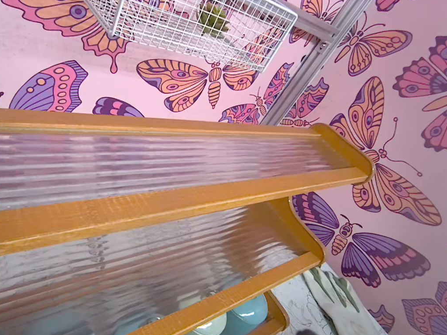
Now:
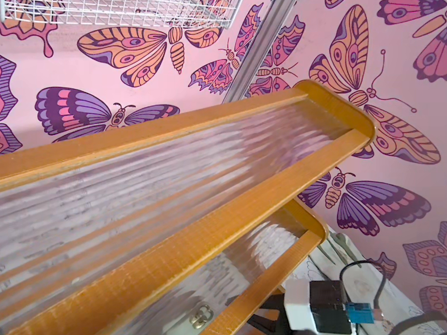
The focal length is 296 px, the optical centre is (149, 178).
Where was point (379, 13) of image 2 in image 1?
[394, 86]
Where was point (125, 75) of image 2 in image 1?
[168, 100]
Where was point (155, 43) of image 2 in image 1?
[197, 78]
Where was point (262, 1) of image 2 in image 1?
[292, 61]
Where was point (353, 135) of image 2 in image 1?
[353, 170]
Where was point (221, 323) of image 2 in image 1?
[225, 295]
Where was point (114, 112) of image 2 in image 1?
hidden
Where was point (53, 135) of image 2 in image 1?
hidden
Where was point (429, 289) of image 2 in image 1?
out of view
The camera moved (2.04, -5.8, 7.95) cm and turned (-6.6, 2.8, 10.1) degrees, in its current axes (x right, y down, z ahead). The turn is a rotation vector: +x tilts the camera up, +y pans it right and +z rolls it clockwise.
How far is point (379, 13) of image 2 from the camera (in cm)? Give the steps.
Same point in image 1: (394, 86)
Lens distortion: small, but non-square pixels can throw off triangulation
Depth by eye ≈ 57.5 cm
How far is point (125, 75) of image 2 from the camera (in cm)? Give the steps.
Same point in image 1: (168, 100)
Lens distortion: small, but non-square pixels can throw off triangulation
Depth by eye ≈ 56.9 cm
